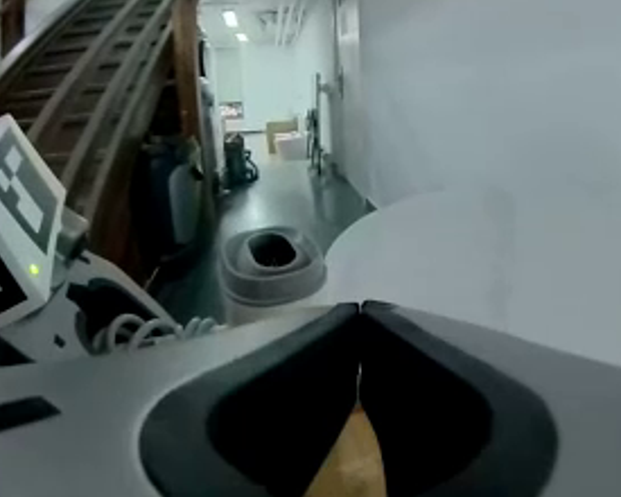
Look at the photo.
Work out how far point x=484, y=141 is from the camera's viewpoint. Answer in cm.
Approximately 106.9 centimetres.

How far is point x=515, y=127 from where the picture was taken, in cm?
Approximately 87.9 centimetres.

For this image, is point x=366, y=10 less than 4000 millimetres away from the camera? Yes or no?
Yes.

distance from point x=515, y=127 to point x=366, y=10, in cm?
Approximately 186.7 centimetres.

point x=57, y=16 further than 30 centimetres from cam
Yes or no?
Yes.

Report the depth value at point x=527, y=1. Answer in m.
Approximately 0.646 metres.

